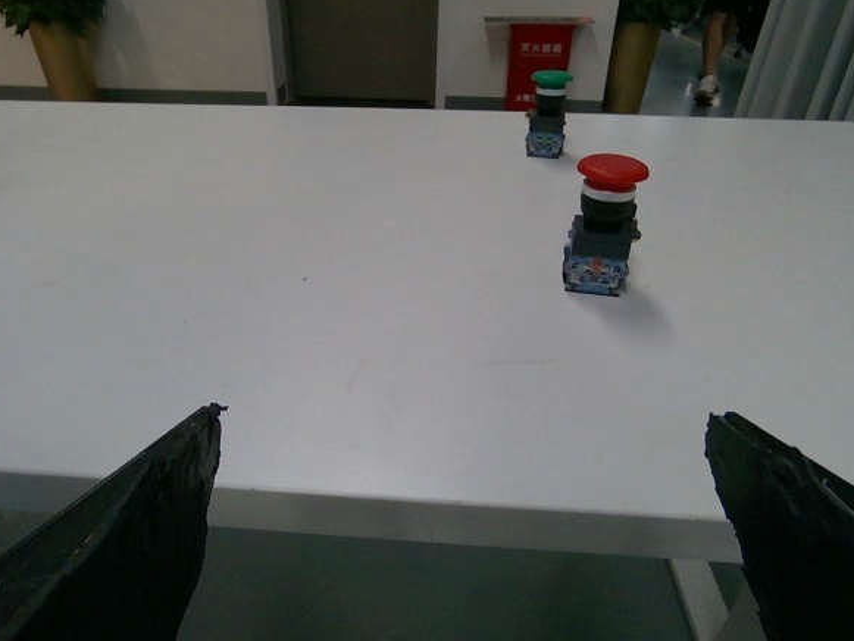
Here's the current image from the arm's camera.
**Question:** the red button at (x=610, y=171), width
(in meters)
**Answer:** My estimate is 0.035 m.

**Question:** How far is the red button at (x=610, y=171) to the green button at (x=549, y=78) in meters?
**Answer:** About 0.262 m.

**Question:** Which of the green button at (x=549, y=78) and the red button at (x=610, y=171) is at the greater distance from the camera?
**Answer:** That's the green button.

